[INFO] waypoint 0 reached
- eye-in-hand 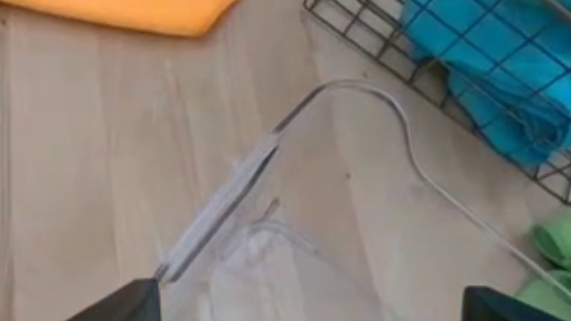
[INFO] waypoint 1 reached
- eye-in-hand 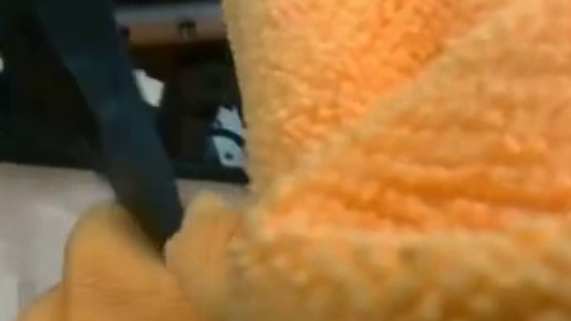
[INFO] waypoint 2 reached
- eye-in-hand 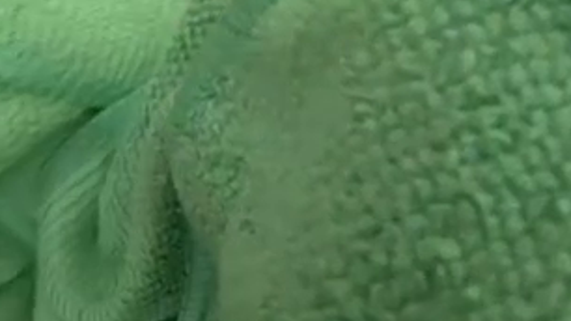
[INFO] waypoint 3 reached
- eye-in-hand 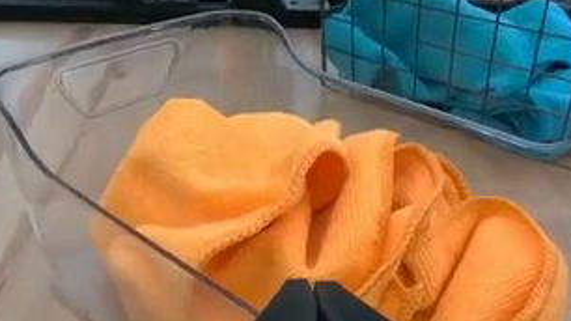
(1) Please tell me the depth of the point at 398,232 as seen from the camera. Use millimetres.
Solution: 215
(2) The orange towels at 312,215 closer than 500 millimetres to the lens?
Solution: yes
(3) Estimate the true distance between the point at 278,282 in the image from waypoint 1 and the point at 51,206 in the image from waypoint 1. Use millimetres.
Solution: 460
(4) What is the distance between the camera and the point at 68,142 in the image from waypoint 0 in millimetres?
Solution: 301
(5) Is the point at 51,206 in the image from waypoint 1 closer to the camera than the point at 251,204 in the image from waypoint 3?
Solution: no
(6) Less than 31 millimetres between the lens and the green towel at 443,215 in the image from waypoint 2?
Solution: no
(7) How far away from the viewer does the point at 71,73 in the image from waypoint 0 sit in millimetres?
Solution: 323
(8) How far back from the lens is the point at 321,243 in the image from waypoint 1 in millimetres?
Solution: 54
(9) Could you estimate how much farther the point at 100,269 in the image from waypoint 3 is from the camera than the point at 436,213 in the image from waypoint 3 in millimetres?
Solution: 67
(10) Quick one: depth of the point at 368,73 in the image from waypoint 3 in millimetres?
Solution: 504
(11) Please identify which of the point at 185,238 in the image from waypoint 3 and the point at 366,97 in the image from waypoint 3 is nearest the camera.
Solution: point at 185,238 in the image from waypoint 3
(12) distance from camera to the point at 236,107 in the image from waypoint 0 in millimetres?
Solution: 358
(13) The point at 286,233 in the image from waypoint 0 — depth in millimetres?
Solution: 328
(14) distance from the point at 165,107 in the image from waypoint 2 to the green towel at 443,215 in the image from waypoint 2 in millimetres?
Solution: 43
